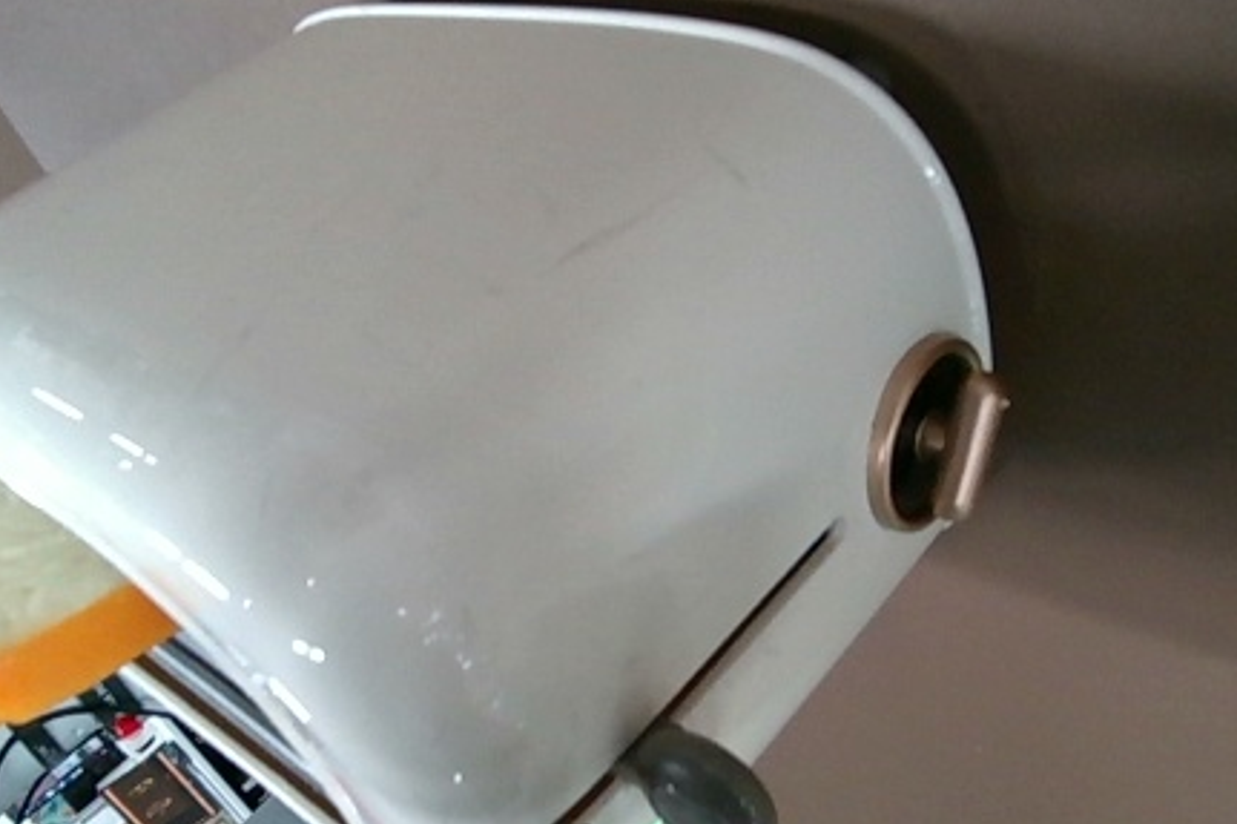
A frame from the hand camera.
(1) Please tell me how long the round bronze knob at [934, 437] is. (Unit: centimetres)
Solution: 3.8 cm
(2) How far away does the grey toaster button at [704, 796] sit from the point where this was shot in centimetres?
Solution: 16.2 cm
